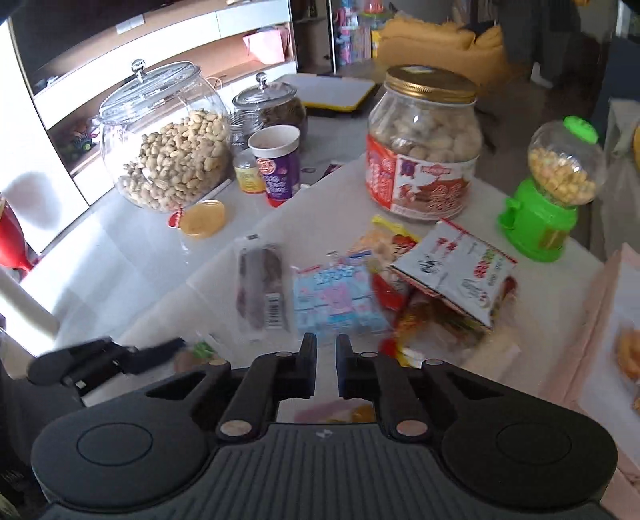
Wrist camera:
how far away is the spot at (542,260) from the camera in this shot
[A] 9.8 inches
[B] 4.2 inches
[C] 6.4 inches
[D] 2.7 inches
A
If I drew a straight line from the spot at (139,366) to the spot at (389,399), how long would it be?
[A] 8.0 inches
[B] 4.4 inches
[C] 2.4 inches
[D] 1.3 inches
A
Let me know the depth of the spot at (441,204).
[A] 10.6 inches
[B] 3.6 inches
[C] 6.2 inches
A
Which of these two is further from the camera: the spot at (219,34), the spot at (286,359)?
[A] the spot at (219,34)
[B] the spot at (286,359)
A
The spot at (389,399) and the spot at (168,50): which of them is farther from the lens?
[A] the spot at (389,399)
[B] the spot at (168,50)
B
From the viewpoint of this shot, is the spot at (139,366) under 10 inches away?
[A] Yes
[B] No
A
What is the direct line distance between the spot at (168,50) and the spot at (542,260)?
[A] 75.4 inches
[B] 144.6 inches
A
